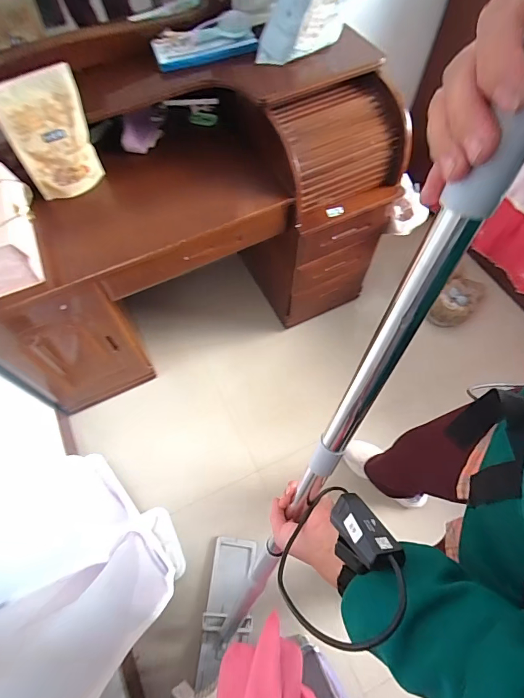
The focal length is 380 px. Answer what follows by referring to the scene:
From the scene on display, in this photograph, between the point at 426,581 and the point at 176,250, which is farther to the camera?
the point at 176,250

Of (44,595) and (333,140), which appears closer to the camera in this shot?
(44,595)

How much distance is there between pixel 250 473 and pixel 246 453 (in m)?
0.07

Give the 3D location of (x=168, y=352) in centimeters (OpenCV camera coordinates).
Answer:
(-34.0, 1.1, 135.1)

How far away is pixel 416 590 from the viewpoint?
30.3cm

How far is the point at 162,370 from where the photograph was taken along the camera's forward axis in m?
1.30

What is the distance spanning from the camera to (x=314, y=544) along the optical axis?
15.52 inches

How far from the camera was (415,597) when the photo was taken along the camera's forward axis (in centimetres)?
29.9

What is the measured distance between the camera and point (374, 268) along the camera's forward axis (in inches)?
51.50

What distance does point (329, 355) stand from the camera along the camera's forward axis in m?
1.38

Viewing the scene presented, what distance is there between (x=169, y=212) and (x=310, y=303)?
0.57 metres

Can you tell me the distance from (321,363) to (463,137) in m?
1.21

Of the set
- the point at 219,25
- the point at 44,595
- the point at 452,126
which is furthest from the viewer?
the point at 219,25

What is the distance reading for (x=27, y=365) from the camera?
0.95 metres

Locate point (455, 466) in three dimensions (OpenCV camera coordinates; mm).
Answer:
(316, 193, 644)

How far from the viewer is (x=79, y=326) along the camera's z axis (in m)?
0.92

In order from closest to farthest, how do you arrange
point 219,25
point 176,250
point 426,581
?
point 426,581, point 176,250, point 219,25

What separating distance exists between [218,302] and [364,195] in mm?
679

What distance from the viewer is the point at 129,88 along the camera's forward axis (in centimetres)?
99.5

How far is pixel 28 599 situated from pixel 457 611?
0.54 m

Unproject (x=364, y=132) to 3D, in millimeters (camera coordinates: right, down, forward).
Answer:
(240, -513, 923)

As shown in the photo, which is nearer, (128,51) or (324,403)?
(128,51)

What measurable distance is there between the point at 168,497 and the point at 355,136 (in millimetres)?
1093
